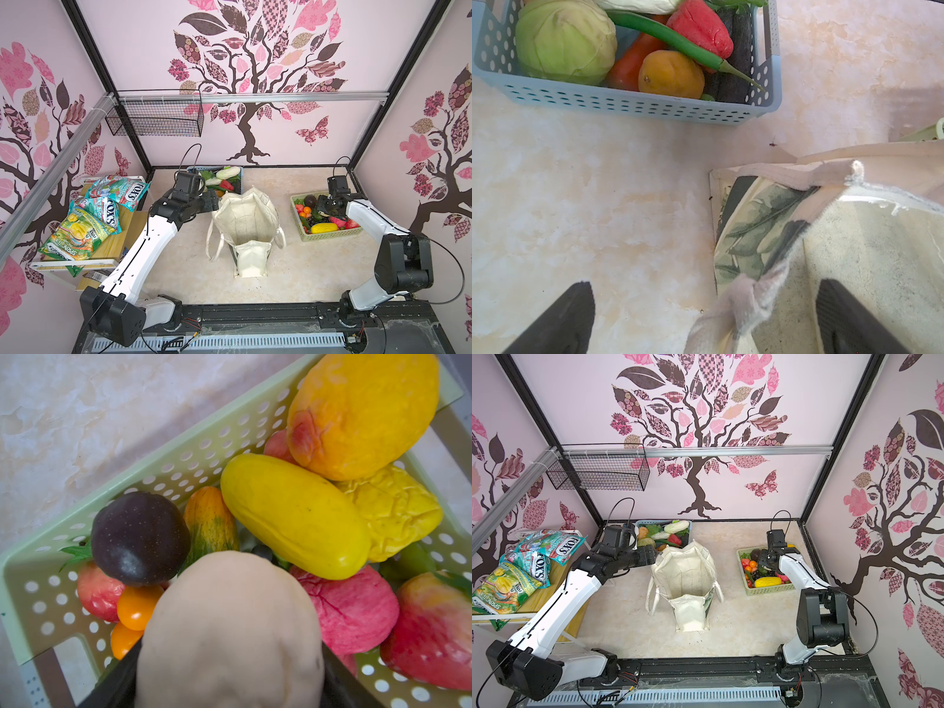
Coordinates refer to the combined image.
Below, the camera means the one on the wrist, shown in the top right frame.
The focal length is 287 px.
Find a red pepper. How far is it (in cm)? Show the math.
Pixel: (701, 28)
Edges: (677, 8), (733, 44)
Size in the image = sqrt((733 - 677)^2 + (44 - 8)^2) = 67 px
Physical size: about 7.3 cm
Depth = focal length * physical size / size in the image = 287 * 7.3 / 67 = 31.3 cm
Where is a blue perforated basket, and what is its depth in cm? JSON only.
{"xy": [620, 104], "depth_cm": 30.2}
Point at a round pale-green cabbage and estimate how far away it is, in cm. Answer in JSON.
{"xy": [565, 41], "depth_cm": 25.8}
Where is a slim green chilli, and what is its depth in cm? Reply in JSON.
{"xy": [670, 42], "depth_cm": 30.7}
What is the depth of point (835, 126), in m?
0.426
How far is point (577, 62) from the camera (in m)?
0.267
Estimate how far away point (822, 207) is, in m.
0.126
